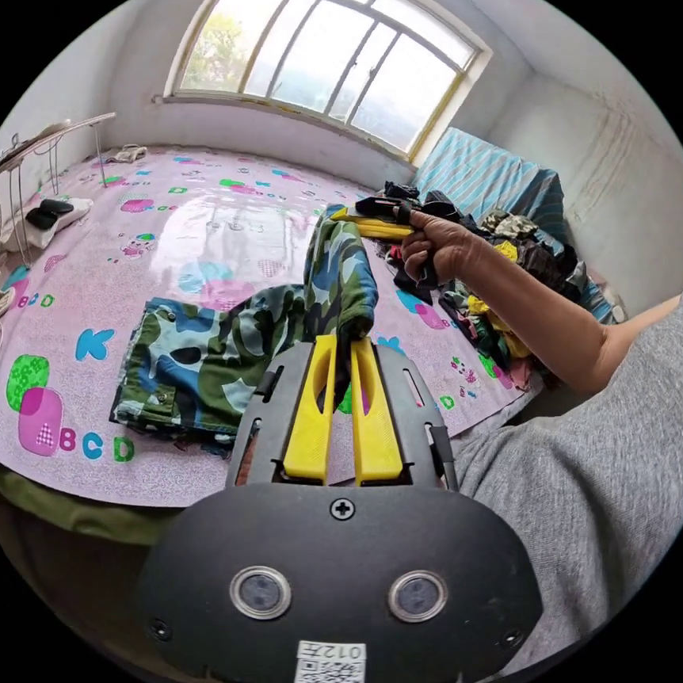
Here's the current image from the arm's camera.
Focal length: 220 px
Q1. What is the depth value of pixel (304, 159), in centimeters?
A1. 170.2cm.

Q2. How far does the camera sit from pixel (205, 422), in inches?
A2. 11.4in.

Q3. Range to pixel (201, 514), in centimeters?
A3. 4.0cm.

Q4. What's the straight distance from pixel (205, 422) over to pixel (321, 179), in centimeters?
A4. 202.2cm.

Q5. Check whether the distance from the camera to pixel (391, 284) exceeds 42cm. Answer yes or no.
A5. Yes.

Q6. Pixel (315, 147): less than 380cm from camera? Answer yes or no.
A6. Yes.

